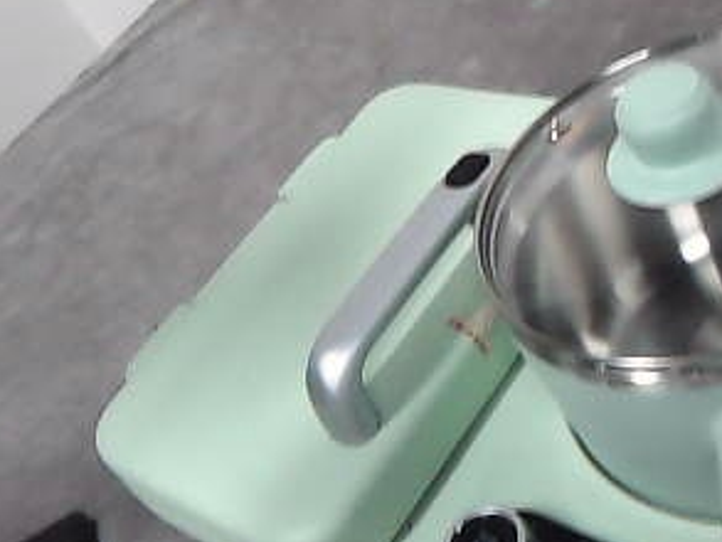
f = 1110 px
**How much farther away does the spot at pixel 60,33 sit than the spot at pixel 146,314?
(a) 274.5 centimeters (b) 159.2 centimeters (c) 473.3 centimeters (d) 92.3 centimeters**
d

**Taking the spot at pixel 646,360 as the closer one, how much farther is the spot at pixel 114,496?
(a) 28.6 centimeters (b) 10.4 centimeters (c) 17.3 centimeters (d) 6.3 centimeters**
a

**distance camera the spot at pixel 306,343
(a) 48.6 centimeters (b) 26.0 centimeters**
a

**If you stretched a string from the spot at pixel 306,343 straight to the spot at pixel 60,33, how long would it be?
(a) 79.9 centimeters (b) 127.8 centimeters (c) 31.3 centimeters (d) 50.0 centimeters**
b

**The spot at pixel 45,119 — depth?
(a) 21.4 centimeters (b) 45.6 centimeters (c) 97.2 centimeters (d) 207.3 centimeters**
c

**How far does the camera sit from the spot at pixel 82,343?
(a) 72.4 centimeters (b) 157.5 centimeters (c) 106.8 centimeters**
a

